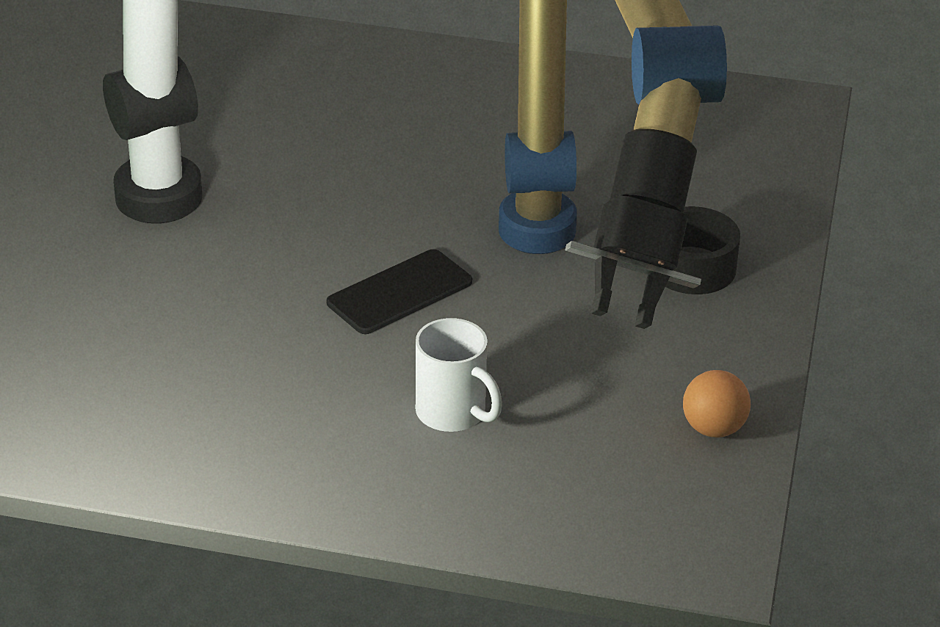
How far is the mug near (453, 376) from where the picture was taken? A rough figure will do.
~214 cm.

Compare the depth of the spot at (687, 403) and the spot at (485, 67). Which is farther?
The spot at (485, 67).

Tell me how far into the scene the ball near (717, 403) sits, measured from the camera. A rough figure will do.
~214 cm.

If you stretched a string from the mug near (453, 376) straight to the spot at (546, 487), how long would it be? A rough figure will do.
~14 cm.

